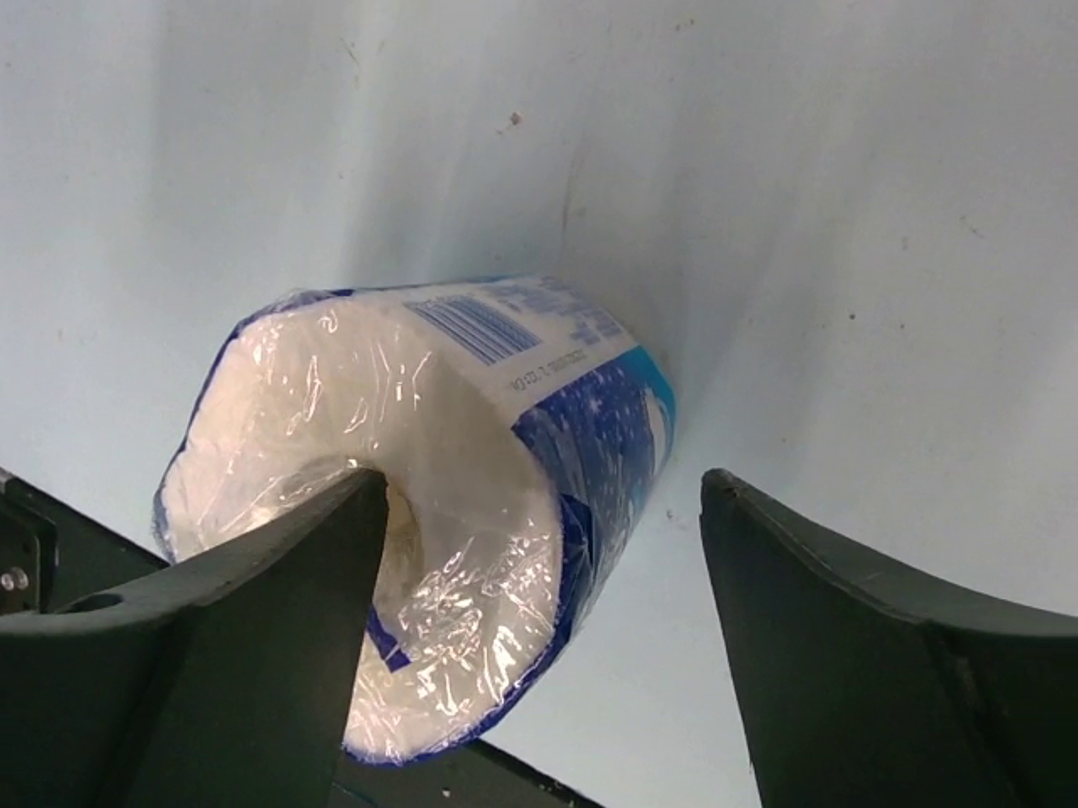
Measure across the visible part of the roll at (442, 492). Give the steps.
True span ≈ 9.2 cm
Opposite edges: (270, 307), (571, 631)
Span in pixels = sqrt((571 - 270)^2 + (631 - 307)^2) = 442 px
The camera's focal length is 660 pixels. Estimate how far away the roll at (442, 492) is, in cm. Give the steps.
Depth = focal length * true span / span in pixels = 660 * 9.2 / 442 = 13.7 cm
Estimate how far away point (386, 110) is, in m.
0.238
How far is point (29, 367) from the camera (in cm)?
34.3
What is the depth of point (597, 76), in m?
0.209
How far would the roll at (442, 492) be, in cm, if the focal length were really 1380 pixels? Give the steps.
Depth = focal length * true span / span in pixels = 1380 * 9.2 / 442 = 28.7 cm
